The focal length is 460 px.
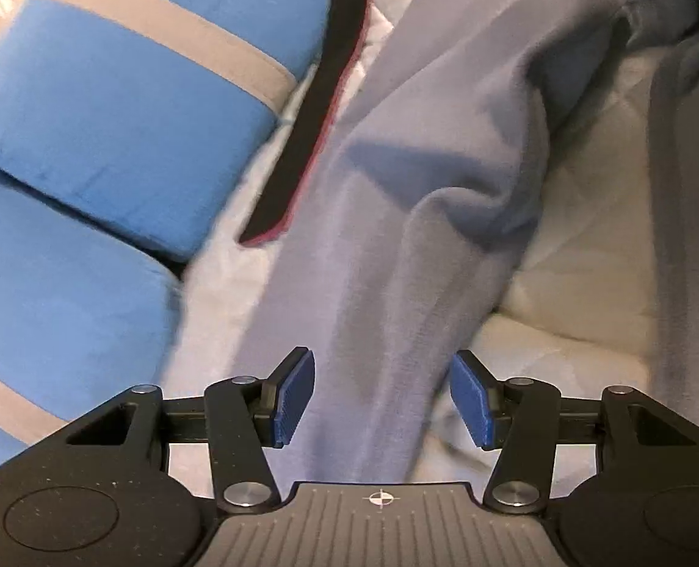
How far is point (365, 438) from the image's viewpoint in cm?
17.7

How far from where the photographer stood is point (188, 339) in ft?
1.183

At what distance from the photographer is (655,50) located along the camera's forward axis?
0.468 feet

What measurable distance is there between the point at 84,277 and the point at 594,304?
0.396 metres

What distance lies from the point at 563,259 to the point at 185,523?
0.151m

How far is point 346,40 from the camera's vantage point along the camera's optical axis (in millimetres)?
368

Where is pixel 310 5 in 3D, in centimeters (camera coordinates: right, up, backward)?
(-4.5, 28.5, -40.7)

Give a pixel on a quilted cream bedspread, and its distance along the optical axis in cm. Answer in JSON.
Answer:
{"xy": [585, 241], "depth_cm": 15.2}

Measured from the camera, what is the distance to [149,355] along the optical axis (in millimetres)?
389

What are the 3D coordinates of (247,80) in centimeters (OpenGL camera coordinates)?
(-10.1, 19.3, -40.0)

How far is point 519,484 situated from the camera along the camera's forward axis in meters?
0.063

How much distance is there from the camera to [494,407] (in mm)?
100

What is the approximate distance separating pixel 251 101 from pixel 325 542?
422mm

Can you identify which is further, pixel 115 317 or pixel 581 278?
pixel 115 317

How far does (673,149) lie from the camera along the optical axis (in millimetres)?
124

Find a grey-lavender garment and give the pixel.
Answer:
(445,149)

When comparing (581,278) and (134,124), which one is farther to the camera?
(134,124)

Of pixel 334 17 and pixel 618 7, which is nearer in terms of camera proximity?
pixel 618 7

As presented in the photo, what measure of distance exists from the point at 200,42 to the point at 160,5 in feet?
0.201
